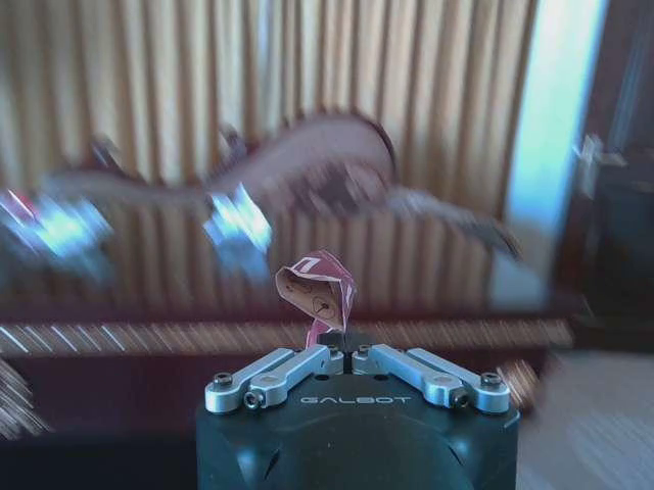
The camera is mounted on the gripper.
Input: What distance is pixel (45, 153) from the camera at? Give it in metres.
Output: approximately 2.292 m
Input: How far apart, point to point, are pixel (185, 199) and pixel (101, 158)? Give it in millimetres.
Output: approximately 448 mm
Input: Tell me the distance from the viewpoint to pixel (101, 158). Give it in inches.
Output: approximately 71.8 in
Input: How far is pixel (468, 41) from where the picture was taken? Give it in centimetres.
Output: approximately 241.7 cm
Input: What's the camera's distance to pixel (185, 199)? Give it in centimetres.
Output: approximately 178.5 cm
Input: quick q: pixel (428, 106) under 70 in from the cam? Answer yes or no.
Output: no
